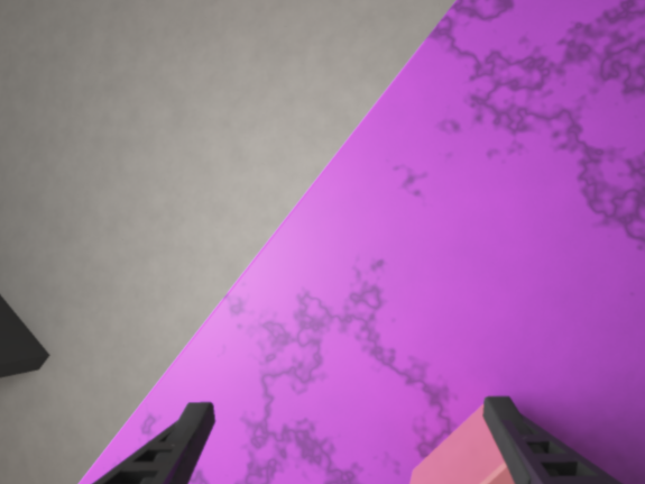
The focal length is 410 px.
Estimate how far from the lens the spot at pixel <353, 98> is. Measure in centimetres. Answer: 109.4 cm
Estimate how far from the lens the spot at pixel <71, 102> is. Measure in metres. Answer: 1.395 m
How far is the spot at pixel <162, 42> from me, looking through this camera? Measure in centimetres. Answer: 130.7 cm
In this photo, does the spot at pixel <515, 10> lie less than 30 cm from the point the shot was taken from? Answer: yes
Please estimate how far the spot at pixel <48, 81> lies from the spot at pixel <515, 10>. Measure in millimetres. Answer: 1637 mm
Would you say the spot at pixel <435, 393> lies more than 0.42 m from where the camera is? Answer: no
